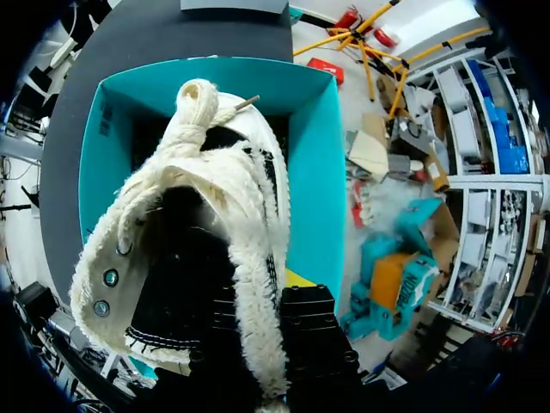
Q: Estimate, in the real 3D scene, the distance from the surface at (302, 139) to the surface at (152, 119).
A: 24.2 centimeters.
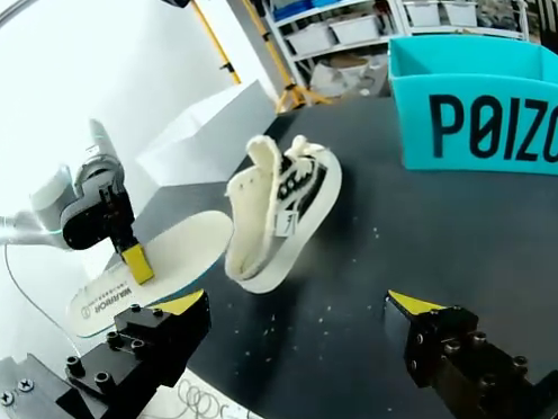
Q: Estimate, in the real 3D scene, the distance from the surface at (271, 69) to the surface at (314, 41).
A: 52.4 centimeters.
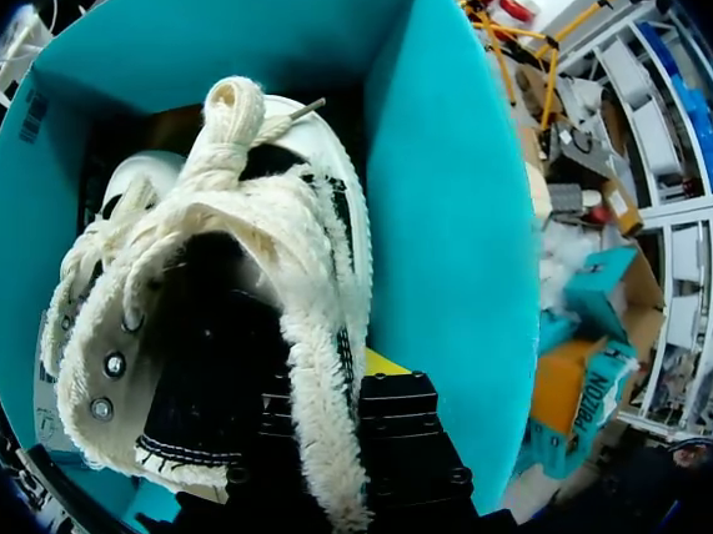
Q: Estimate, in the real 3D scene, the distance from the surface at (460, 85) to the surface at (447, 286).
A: 8.7 centimeters.
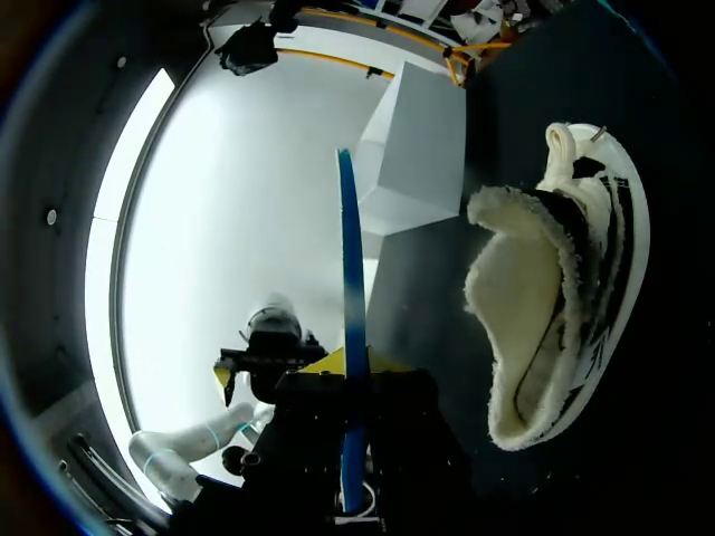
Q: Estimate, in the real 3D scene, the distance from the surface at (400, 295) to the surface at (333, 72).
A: 189.0 centimeters.
